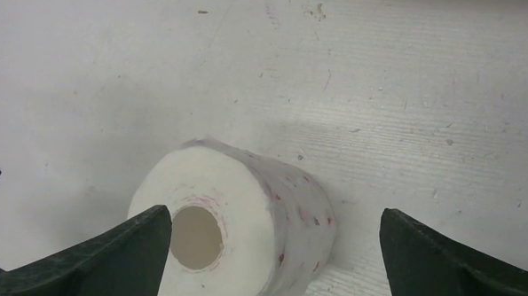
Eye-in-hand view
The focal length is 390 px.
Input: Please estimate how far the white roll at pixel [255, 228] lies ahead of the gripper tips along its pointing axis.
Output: 3.1 centimetres
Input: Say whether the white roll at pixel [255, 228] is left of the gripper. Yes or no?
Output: yes
